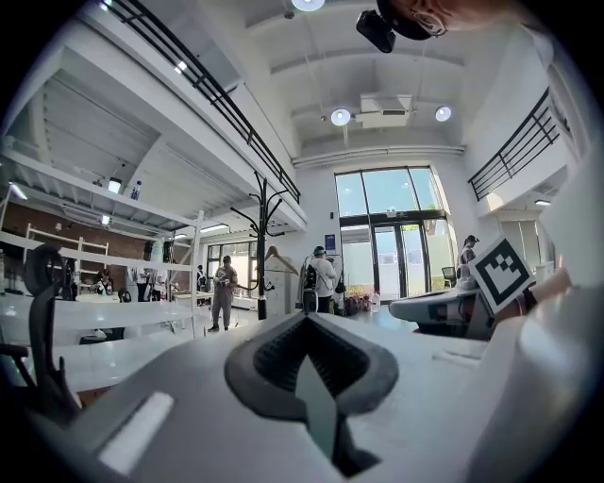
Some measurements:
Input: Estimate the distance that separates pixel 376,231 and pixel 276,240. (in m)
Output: 3.00 meters
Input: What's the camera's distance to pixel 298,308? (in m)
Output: 3.70 meters
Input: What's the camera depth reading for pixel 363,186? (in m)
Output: 4.09 meters
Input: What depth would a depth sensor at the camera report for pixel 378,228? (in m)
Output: 3.82 meters
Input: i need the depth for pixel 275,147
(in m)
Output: 3.30 meters
